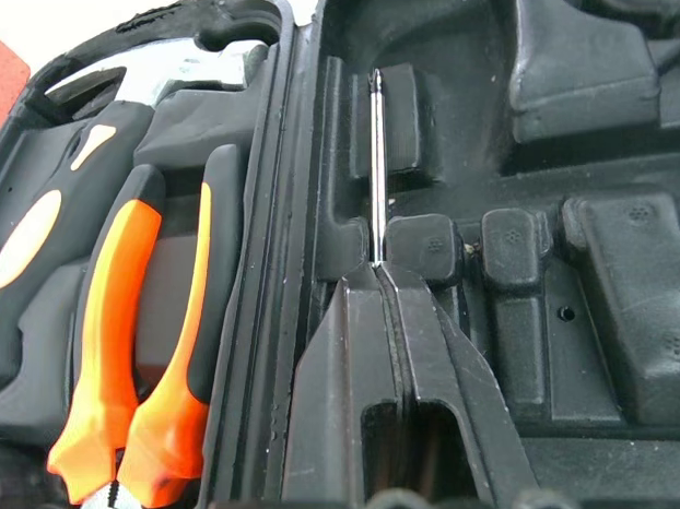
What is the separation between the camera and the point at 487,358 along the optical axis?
0.10 meters

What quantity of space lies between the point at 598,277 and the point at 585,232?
1.1cm

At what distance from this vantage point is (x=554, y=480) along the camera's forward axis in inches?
3.59

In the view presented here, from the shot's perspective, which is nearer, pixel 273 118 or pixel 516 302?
pixel 516 302

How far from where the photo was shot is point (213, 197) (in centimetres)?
13.1

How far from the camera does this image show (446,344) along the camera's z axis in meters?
0.07

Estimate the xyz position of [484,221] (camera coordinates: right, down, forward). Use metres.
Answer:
(0.035, -0.008, 0.105)

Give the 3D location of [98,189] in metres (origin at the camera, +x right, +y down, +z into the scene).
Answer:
(-0.085, -0.023, 0.152)

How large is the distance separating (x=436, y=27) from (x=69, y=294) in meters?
0.15

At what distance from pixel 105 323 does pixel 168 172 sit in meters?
0.06

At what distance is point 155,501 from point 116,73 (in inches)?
6.94

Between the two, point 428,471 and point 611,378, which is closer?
point 428,471

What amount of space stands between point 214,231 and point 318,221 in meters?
0.03

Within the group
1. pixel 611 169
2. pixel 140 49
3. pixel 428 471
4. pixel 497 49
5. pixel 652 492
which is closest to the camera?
pixel 428 471

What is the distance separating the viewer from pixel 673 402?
0.08 metres

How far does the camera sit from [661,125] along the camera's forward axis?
10.9 centimetres

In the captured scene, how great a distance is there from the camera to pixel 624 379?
0.282 feet

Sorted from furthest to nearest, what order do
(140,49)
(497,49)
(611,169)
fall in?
(140,49) → (497,49) → (611,169)

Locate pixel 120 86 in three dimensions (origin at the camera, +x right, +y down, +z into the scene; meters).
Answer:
(-0.097, -0.075, 0.191)

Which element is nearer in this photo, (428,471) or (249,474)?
(428,471)

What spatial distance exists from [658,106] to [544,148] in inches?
1.10

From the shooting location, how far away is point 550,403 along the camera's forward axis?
0.09 metres

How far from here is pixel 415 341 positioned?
2.60 inches
